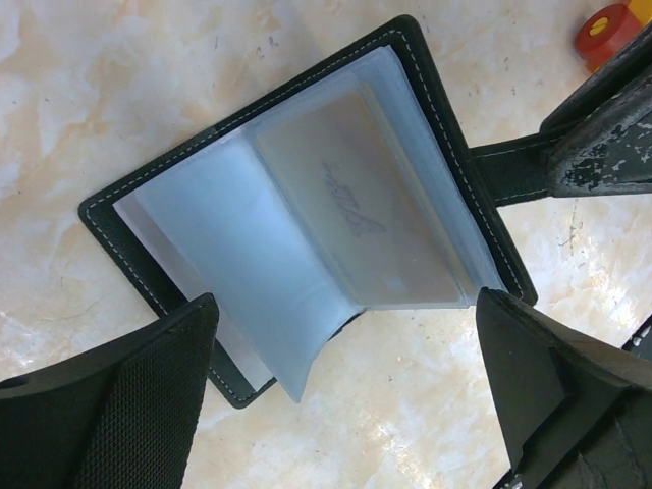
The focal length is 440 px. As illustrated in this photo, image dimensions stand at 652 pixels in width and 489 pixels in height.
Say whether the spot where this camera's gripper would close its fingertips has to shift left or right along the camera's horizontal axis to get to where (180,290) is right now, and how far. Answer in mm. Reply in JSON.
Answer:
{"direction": "left", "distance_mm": 66}

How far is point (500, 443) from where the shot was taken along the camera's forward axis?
0.25m

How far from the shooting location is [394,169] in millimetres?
139

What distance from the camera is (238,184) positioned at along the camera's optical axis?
0.578 feet

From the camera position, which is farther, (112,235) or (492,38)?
(492,38)

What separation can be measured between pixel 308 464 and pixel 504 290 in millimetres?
133

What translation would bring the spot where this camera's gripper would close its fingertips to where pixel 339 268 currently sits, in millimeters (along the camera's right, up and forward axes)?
(-3, 9, 38)

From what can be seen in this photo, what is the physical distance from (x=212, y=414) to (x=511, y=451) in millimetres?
127

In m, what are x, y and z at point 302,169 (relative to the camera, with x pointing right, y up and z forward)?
(-0.009, 0.028, 0.167)

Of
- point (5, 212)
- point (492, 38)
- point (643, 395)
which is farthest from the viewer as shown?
point (492, 38)

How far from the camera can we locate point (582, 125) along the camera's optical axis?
99 millimetres

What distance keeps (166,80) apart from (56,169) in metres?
0.05

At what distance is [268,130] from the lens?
0.552 feet

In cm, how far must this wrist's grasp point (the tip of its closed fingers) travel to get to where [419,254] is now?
2.9

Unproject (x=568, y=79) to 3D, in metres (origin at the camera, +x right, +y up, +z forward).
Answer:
(0.130, 0.088, 0.226)

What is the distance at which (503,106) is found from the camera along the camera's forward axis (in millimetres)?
216

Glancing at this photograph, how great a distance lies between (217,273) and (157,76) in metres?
0.08

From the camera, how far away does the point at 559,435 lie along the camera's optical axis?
0.09 metres

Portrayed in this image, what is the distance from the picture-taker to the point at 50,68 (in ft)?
0.51

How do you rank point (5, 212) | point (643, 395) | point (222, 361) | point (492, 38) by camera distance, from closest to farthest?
point (643, 395) → point (5, 212) → point (222, 361) → point (492, 38)

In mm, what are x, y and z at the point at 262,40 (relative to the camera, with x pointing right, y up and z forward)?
(-25, 81, 175)

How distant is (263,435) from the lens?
202mm

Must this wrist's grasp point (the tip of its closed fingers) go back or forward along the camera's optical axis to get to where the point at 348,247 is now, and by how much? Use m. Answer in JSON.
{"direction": "forward", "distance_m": 0.027}

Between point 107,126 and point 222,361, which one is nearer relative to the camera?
point 107,126

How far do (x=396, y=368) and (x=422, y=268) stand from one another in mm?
82

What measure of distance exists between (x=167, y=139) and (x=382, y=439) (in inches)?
6.87

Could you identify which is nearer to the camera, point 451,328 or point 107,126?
point 107,126
